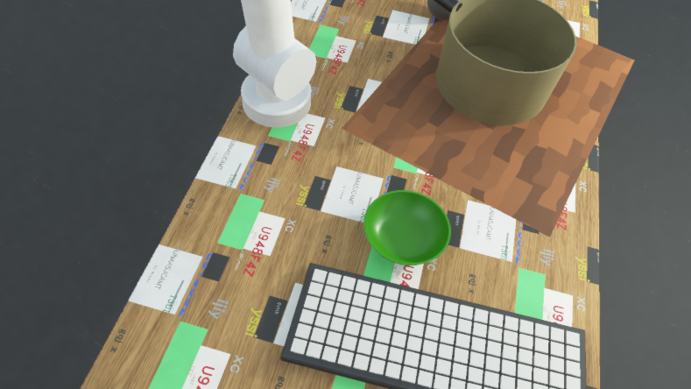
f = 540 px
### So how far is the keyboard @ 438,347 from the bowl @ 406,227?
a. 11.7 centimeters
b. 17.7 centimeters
b

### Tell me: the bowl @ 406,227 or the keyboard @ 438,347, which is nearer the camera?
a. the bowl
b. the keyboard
b

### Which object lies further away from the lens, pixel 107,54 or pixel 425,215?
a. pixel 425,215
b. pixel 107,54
b

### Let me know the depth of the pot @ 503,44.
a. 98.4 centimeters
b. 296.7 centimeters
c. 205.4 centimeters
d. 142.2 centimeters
a

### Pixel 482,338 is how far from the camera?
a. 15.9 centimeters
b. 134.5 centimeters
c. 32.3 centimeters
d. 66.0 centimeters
d

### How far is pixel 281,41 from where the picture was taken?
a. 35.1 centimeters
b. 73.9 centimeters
b

